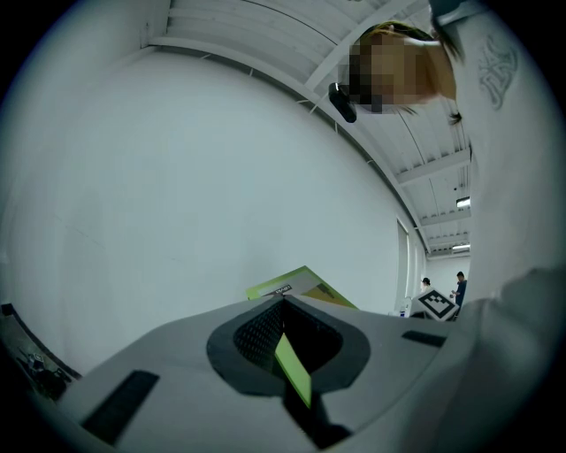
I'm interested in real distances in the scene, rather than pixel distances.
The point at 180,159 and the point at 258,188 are 17.4 inches apart.
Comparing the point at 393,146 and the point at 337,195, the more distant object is the point at 393,146.
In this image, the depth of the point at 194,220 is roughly 20.9 inches.
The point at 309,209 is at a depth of 34.6 inches.
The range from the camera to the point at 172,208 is 19.3 inches.
